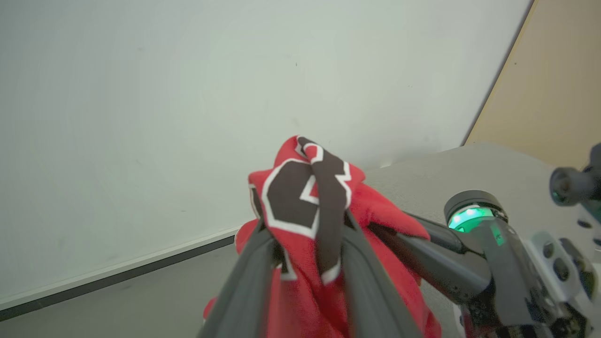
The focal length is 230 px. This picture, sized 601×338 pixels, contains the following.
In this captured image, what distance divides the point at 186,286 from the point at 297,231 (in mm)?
770

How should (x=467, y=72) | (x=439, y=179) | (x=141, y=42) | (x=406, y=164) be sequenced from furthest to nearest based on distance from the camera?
(x=467, y=72) > (x=406, y=164) > (x=439, y=179) > (x=141, y=42)

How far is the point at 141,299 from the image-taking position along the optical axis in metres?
0.63

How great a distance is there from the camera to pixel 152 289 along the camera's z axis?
2.173 feet

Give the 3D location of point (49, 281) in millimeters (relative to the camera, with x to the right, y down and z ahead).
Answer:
(-652, 265, 548)

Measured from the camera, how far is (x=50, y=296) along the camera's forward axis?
0.56m

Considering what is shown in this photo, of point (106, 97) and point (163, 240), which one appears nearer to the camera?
point (106, 97)

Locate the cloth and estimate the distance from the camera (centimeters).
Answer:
(304, 196), 8.4 centimeters

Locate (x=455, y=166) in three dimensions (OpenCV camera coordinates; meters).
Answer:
(0.511, -0.041, 0.747)

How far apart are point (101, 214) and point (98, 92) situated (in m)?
0.30

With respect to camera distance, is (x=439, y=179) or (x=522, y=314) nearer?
(x=522, y=314)

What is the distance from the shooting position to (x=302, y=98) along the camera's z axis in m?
0.70

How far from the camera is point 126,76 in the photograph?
17.59 inches

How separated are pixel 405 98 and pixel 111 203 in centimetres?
109.7

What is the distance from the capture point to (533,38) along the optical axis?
116.8cm

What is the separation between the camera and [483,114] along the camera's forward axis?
1450mm

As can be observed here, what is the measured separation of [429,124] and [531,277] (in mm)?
1288

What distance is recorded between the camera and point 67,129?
434mm
